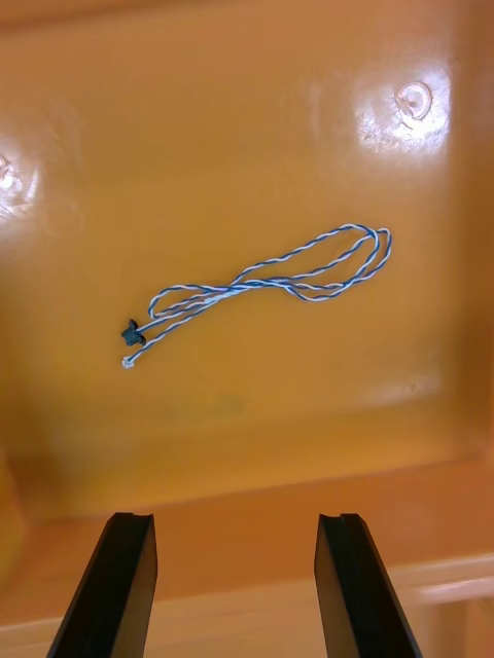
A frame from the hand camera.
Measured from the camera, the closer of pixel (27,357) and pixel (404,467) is pixel (27,357).
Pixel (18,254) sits 0.212 meters from the camera.
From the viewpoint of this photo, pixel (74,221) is 0.208 meters away.
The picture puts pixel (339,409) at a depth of 0.248 meters.
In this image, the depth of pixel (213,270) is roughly 0.218 meters.
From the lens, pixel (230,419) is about 0.247 meters away.
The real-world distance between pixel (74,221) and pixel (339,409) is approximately 0.184 meters.
